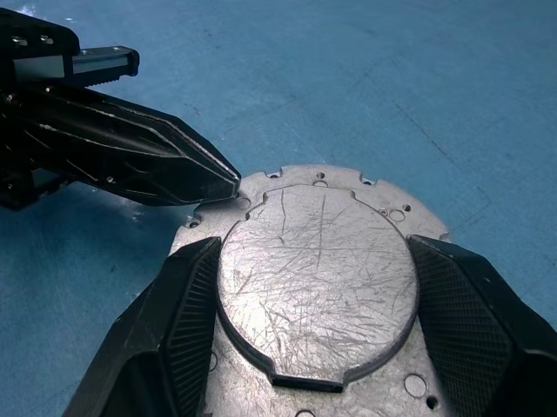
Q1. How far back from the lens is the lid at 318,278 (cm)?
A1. Approximately 9.1 cm

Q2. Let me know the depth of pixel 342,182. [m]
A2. Approximately 0.119 m

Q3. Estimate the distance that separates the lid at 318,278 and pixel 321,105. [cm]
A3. Approximately 13.3 cm

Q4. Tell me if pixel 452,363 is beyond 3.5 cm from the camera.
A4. Yes

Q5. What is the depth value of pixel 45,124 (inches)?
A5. Approximately 4.1 in

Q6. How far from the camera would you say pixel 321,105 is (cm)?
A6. Approximately 19.8 cm

